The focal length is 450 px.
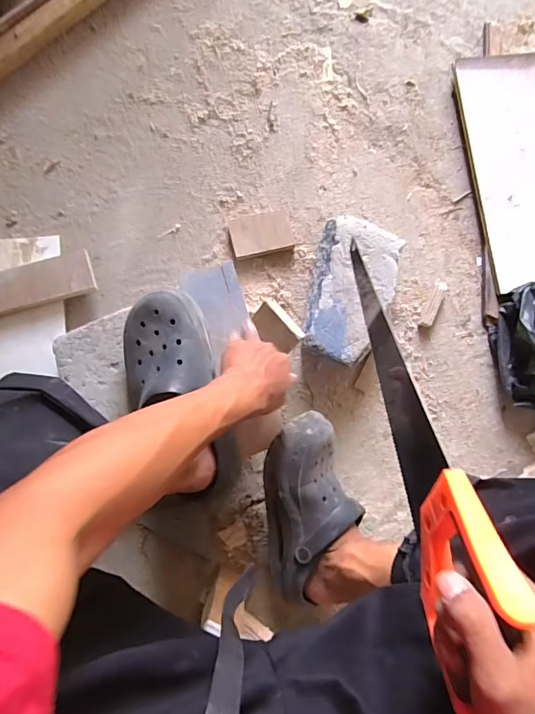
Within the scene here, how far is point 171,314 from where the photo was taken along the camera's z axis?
0.555m

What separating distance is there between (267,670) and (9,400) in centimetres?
31.3

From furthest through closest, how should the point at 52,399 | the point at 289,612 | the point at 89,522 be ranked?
the point at 289,612 > the point at 52,399 > the point at 89,522

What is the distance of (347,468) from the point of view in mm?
705

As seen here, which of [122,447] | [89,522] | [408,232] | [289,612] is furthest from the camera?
[408,232]

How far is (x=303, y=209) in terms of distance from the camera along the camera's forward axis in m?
0.735

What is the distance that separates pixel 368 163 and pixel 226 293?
349 mm

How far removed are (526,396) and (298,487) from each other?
387 mm

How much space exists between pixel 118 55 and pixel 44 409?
2.152 ft

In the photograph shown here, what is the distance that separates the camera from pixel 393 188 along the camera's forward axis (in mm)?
749

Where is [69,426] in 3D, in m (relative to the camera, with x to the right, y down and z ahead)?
(-0.182, 0.064, 0.413)

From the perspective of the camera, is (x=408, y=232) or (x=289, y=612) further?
(x=408, y=232)

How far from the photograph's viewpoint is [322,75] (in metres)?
0.758

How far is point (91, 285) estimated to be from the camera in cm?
67.2

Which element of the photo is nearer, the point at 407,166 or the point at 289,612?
the point at 289,612

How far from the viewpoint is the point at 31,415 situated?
1.266ft

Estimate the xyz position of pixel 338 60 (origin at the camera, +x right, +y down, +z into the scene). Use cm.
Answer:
(12.1, -50.4, 76.2)

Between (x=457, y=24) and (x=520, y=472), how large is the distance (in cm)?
75.9

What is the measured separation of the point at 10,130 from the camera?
2.387 ft

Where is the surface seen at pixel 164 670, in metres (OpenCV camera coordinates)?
(-0.077, 0.236, 0.337)

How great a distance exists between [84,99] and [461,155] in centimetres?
63.2

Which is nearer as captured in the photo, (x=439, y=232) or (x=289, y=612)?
(x=289, y=612)

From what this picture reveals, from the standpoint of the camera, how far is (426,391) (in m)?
0.708
